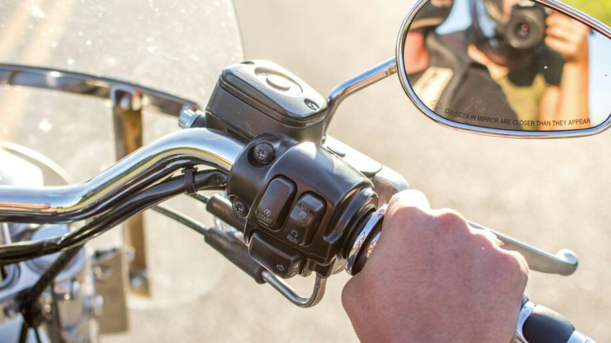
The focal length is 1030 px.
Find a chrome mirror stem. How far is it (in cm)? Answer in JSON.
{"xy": [357, 86], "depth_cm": 63.4}
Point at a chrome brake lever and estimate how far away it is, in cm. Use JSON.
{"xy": [397, 182], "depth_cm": 62.3}
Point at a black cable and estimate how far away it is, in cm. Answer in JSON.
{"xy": [84, 230], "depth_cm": 63.3}
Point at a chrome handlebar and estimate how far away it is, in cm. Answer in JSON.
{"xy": [111, 179], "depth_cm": 59.5}
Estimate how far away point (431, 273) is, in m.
0.528
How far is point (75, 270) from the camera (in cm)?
71.1
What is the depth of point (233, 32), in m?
0.757
